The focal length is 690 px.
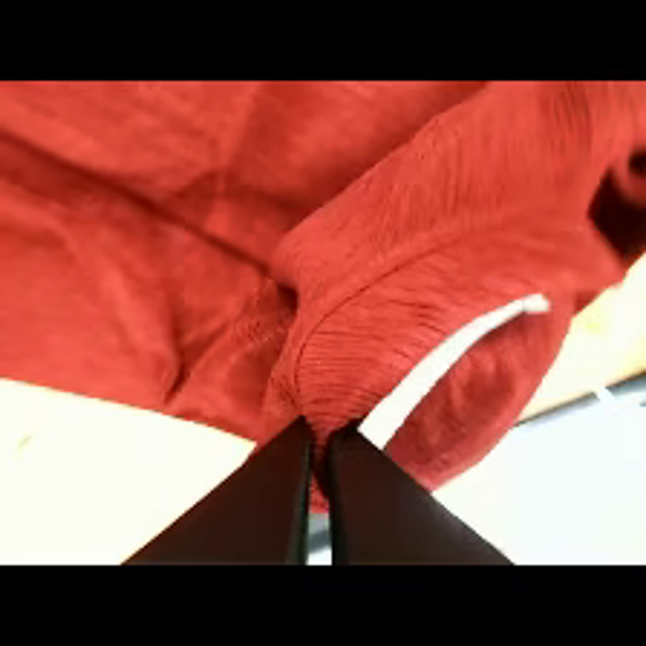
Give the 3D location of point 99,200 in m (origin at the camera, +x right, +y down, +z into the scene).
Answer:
(-0.096, -0.064, 0.329)

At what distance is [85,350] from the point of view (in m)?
0.347

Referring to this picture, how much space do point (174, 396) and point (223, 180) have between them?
11.1 cm

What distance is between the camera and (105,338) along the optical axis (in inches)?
13.62

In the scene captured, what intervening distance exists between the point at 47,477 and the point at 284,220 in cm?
18.5

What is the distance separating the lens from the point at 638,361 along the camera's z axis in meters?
0.353

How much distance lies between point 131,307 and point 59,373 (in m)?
0.052

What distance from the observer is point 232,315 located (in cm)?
34.7

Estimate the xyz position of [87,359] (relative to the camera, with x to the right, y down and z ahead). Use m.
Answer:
(-0.107, 0.013, 0.347)

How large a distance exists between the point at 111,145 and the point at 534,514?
28.7cm

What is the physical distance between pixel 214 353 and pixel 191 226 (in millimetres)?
63

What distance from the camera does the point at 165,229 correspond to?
0.336 meters

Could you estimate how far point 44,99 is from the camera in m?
0.308

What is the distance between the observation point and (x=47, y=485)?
0.369 meters

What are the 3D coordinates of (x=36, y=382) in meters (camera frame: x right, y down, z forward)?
(-0.134, 0.024, 0.349)

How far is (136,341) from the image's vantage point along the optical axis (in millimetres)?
344

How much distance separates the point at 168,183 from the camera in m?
0.321

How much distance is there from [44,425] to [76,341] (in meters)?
0.050
